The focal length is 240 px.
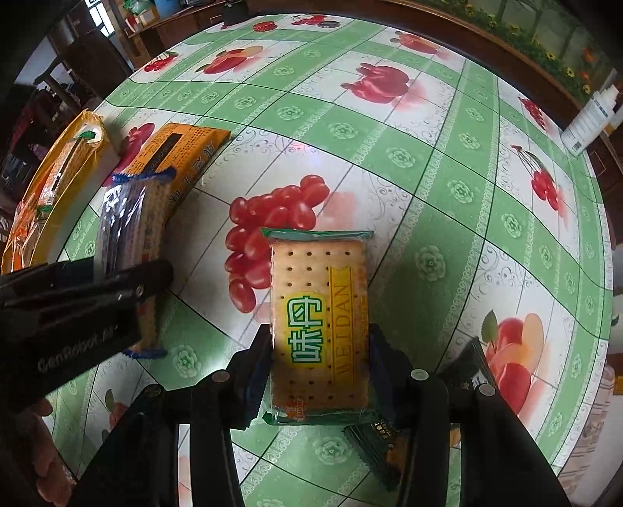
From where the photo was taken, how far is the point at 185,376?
118mm

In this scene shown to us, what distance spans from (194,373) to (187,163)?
0.136 meters

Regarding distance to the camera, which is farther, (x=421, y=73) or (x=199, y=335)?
(x=421, y=73)

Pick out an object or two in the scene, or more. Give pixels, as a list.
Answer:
- flowered ledge [533, 50]
- white bottle [592, 117]

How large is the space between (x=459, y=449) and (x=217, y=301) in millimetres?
180

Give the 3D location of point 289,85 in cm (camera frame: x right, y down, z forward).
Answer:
(-2.8, -17.5, 18.2)

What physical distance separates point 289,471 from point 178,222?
0.175m

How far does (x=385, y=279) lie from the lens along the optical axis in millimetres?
132

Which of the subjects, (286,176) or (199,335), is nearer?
(199,335)

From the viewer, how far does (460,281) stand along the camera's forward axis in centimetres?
13.0

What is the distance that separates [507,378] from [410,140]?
0.624 feet

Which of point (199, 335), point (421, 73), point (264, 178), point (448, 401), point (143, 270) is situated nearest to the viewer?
point (448, 401)

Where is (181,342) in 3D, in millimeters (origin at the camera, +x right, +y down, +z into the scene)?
(-82, 45, 123)

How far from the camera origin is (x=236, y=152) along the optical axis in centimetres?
15.8

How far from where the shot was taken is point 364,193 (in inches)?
5.75

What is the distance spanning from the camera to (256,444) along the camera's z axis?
0.353 feet

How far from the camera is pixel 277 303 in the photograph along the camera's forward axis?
108mm

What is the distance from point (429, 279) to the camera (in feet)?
0.429
